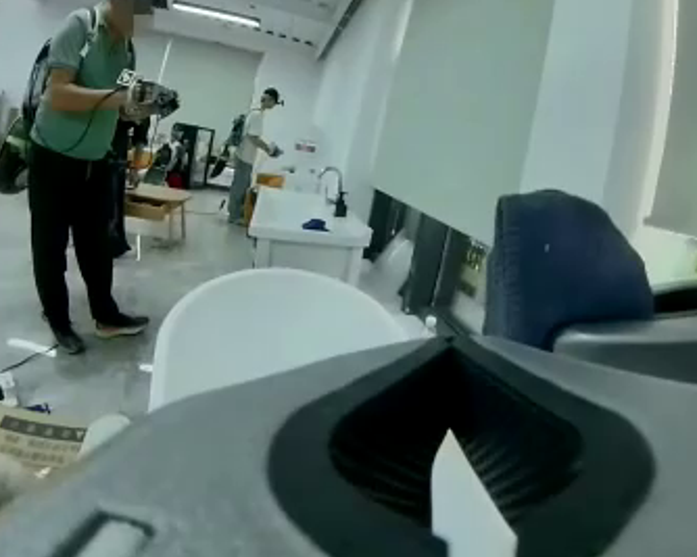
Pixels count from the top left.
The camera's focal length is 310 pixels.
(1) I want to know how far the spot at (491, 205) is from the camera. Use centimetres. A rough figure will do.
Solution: 90cm
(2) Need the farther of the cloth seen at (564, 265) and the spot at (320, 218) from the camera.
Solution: The spot at (320, 218)
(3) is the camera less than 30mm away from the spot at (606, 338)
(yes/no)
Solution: No
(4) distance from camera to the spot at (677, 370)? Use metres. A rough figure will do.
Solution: 0.06m
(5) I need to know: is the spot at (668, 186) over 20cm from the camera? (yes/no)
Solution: Yes
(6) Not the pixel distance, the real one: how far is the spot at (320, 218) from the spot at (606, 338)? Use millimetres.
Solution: 1603mm
